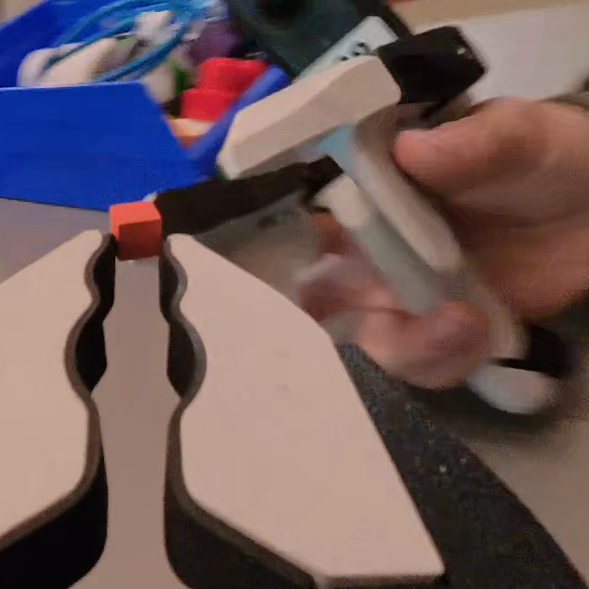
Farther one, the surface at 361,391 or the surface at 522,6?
The surface at 522,6, it's more distant.

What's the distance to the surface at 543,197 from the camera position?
Approximately 22.4 cm.

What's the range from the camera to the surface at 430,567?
It's roughly 6.9 cm from the lens.

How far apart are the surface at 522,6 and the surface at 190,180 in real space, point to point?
About 34.2 cm.

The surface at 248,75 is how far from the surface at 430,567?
Just about 38.2 cm.

